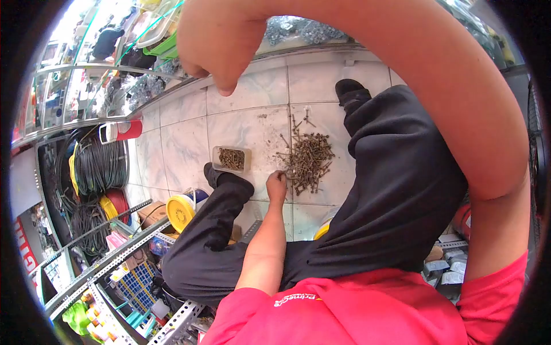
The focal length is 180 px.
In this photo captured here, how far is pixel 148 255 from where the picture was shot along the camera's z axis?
621 mm

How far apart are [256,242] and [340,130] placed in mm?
473

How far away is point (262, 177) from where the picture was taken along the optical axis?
74.3 centimetres

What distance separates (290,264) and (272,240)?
77 millimetres

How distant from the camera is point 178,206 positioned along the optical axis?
726 mm

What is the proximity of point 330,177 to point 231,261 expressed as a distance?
46.7 centimetres

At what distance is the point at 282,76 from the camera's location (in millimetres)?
616

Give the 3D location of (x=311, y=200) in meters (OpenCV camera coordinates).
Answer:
(0.123, 0.101, 0.706)

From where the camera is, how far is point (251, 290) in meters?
0.253

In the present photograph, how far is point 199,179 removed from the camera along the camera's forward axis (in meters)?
0.856

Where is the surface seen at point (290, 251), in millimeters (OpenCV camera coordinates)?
(25, 210, 453)

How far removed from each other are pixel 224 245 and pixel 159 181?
2.870ft

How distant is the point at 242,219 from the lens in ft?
2.887

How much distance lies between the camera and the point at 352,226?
0.247 metres

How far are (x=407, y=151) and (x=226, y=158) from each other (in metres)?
0.693

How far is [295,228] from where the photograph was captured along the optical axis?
0.761 m

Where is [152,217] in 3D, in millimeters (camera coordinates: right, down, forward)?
(-758, 251, 819)

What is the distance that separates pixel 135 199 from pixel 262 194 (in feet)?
4.269
